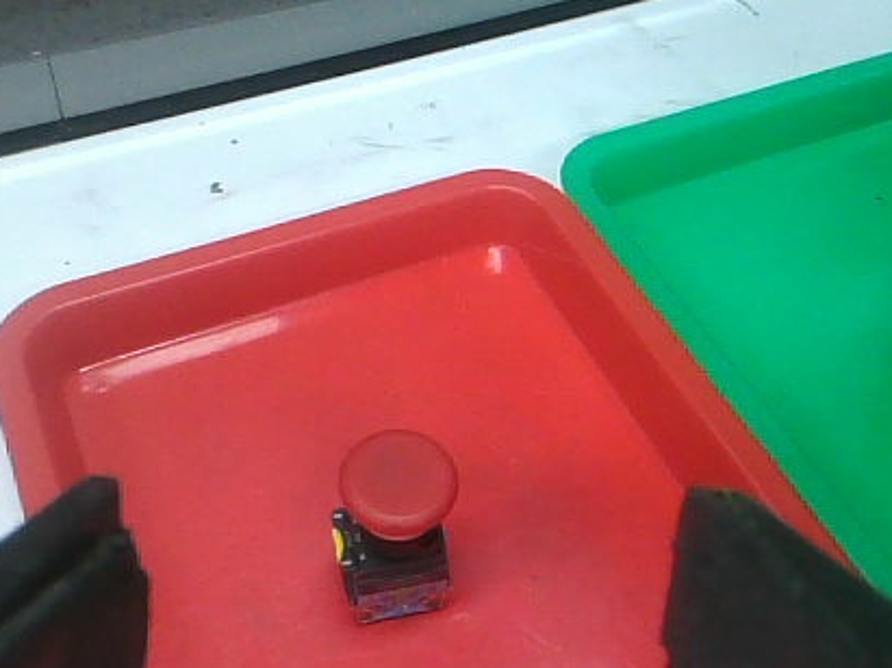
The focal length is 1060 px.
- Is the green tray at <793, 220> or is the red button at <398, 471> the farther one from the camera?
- It would be the green tray.
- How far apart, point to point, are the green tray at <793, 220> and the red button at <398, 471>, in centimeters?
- I get 29.4 centimeters.
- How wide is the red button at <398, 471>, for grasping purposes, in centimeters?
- 3.7 centimeters wide.
